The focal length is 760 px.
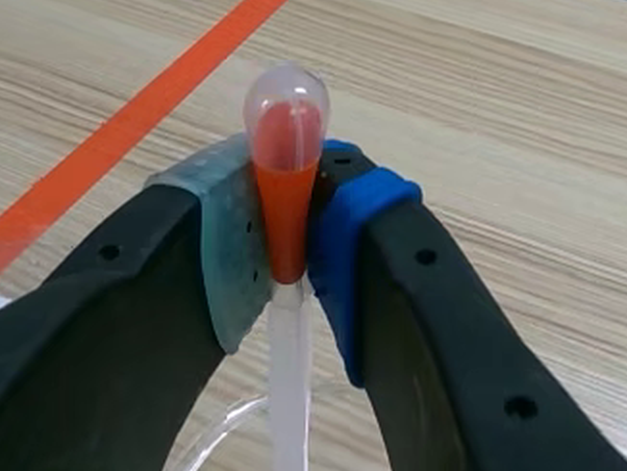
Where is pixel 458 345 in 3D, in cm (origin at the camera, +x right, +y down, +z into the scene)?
(1.4, 1.0, 7.3)

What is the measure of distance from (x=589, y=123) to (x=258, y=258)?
257 millimetres

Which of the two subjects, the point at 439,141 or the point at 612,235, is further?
the point at 439,141

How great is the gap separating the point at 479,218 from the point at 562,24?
157 millimetres

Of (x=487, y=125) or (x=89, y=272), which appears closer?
(x=89, y=272)

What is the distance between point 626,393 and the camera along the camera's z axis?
0.243 metres

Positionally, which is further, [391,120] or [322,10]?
[322,10]

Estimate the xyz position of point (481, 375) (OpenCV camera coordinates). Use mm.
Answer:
(15, 13, 70)

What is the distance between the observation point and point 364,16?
386mm

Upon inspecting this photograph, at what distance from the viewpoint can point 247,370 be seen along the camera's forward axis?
0.246 m

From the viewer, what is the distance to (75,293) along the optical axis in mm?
80

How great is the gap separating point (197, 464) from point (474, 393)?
0.173 meters

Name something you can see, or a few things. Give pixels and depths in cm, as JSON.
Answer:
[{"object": "dropper", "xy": [279, 158], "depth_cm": 10.7}]

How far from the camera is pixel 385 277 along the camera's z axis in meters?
0.089

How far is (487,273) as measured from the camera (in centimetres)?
27.4

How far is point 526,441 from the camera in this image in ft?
0.205

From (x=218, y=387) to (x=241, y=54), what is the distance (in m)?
0.178

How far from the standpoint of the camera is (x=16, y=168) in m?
0.305
